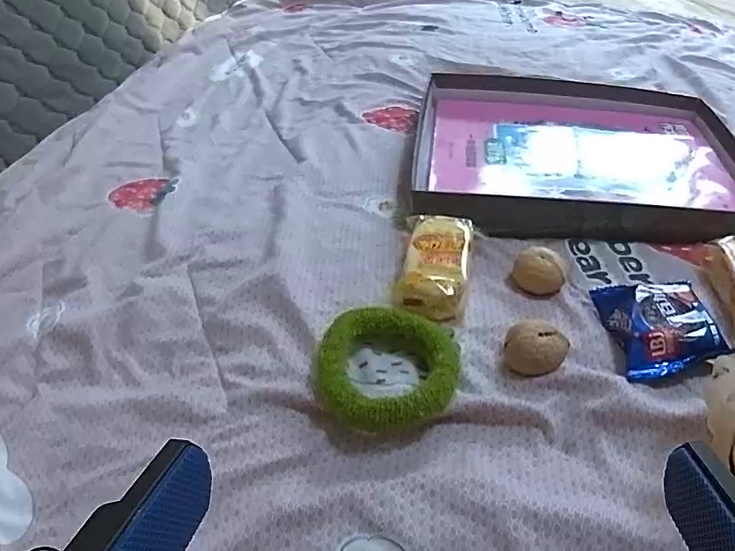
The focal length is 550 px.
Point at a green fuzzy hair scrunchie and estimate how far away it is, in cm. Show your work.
Location: (355, 329)
Edges: (314, 369), (459, 369)
Span in pixels = 459 - 314 = 145 px
Physical span ≈ 7.3 cm
Distance from the camera = focal length * physical span / span in pixels = 550 * 7.3 / 145 = 27.7 cm
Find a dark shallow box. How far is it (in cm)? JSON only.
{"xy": [517, 154], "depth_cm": 47.9}
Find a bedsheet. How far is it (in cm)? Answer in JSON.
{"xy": [150, 282], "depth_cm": 33.0}
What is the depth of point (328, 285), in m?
0.34
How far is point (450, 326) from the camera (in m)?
0.32
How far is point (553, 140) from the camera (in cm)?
50.3
